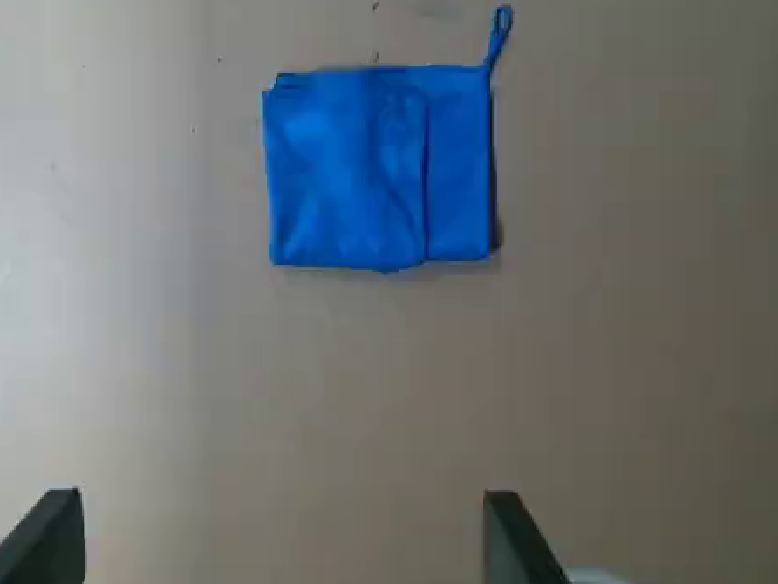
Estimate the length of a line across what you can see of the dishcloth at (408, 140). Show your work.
True size: about 17.0 cm
Edge pixels: (265, 149), (491, 136)
Size in pixels = sqrt((491 - 265)^2 + (149 - 136)^2) = 226 px
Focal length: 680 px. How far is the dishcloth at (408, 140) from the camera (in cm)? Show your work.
Distance = focal length * true size / size in pixels = 680 * 17.0 / 226 = 51.2 cm
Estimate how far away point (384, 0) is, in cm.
49.2
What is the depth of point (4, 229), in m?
0.539
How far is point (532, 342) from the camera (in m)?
0.537
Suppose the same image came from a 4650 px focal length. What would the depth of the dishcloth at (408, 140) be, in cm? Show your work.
Distance = focal length * true size / size in pixels = 4650 * 17.0 / 226 = 349.8 cm
